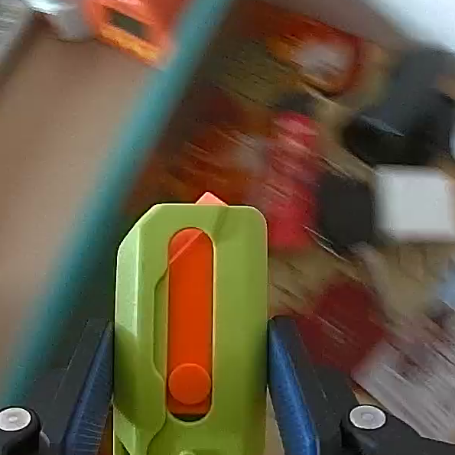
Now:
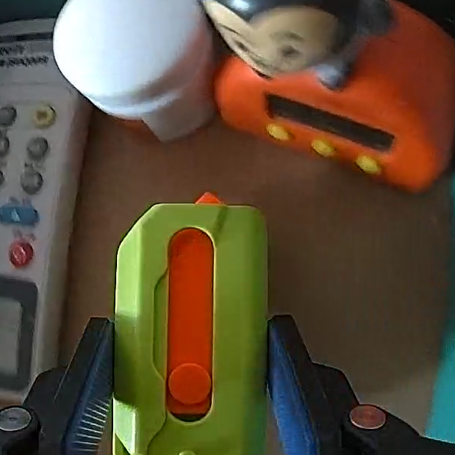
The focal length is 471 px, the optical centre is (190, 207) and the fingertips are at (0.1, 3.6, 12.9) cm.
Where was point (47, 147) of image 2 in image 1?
[9, 26]
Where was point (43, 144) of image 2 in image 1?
[8, 24]
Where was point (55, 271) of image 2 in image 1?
out of view
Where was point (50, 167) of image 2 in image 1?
[6, 34]
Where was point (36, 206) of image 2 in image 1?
out of view
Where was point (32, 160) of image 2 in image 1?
out of view
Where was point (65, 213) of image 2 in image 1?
[6, 59]
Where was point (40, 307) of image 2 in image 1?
out of view
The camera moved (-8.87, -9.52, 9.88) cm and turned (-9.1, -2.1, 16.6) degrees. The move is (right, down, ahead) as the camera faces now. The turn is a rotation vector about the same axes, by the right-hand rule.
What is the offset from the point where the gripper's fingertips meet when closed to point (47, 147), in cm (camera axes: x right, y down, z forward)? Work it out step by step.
In image 1: (9, 26)
Lens distortion: too large to triangulate
Depth by eye ≈ 14.3 cm
Right of the camera ≈ -4.5 cm
Down from the camera ≈ -1.9 cm
Offset = (right, down, depth) − fingertips = (-4.5, -1.9, 14.3) − (0.1, 3.6, 12.9) = (-4.6, -5.5, 1.4) cm
Between the fingers? no
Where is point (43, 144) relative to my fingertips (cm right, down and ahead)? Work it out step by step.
In image 1: (8, 24)
Lens distortion: too large to triangulate
Depth by eye ≈ 14.3 cm
Right of the camera ≈ -4.6 cm
Down from the camera ≈ -2.0 cm
Offset = (right, down, depth) − fingertips = (-4.6, -2.0, 14.3) − (0.1, 3.6, 12.9) = (-4.7, -5.6, 1.4) cm
Between the fingers? no
